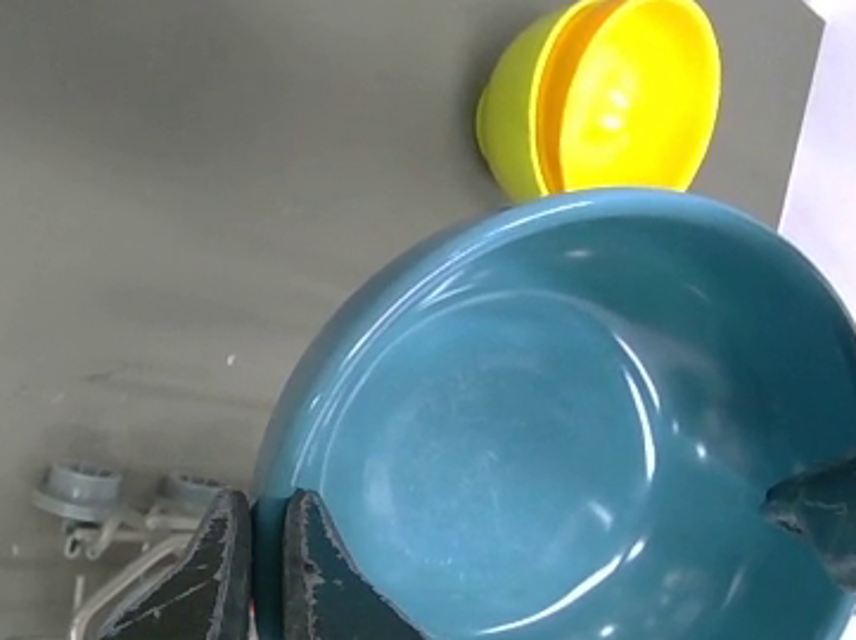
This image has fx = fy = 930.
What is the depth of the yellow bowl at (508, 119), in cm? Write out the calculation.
Real size ≈ 8.2 cm
Edges: (506, 192), (553, 15)
Size in pixels = √((553 - 506)² + (192 - 15)²) = 183 px
Depth = focal length · real size / size in pixels = 930 · 8.2 / 183 = 41.7 cm
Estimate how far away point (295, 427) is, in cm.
13.6
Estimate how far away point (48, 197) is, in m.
0.34
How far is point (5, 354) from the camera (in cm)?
34.4
